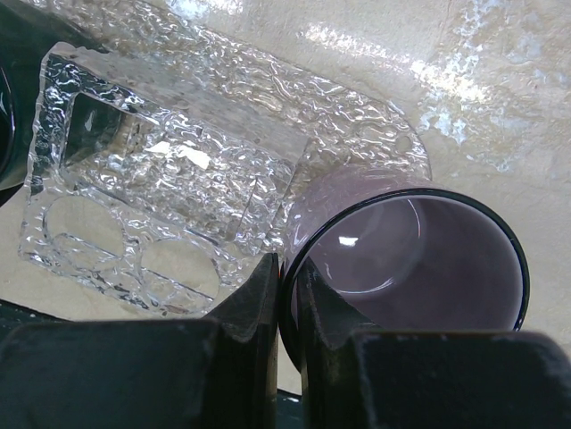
[request] What depth does the camera see pixel (92,337) at in metres?
[reply] 0.033 m from the camera.
[request] Please verify whether the lens is less than 0.3 m from pixel (68,101). (yes/no)
[reply] Yes.
[request] Please tell me whether pixel (88,35) or pixel (456,219) is farther from the camera.
[reply] I'd go with pixel (88,35).
[request] Range to pixel (440,290) in metres?
[reply] About 0.165 m from the camera.
[request] distance camera pixel (182,35)
I need it in metres.
[reply] Roughly 0.198 m from the viewpoint.
